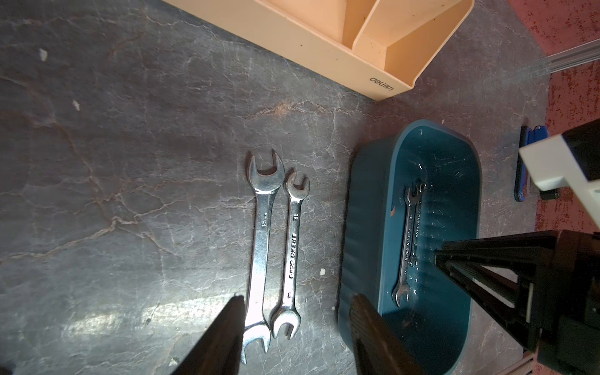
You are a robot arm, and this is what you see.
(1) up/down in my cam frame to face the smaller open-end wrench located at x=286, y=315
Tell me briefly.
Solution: Move down in the image.
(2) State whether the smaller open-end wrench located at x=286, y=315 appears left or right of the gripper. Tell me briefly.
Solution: Easy: left.
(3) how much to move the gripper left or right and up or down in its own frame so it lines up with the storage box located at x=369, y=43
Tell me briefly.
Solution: You'd move 82 mm right and 115 mm up.
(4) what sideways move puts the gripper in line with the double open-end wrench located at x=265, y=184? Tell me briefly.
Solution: My estimate is 29 mm left.
